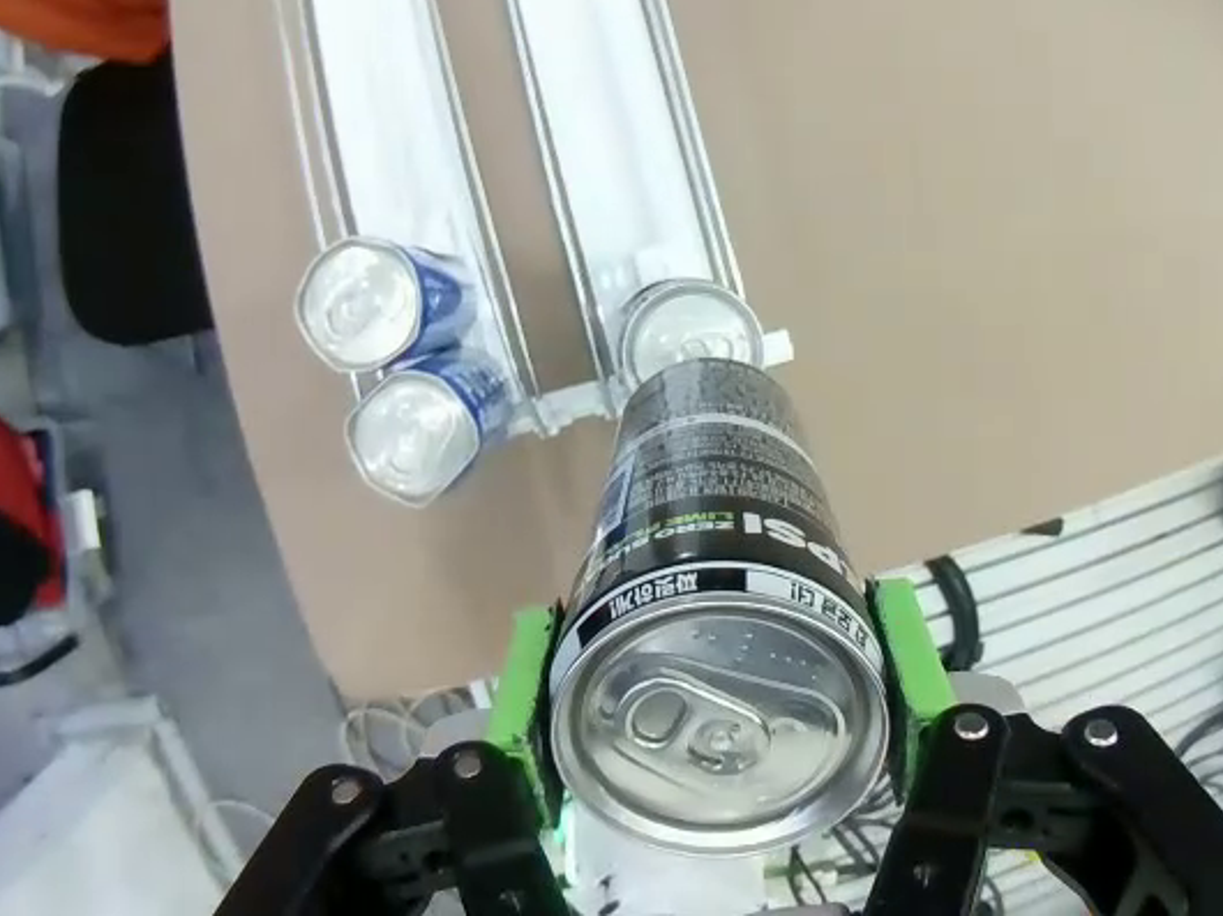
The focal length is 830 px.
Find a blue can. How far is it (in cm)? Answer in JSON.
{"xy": [423, 425], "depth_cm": 30.9}
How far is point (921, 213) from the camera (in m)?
0.463
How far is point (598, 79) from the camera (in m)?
0.430
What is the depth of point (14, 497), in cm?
105.8
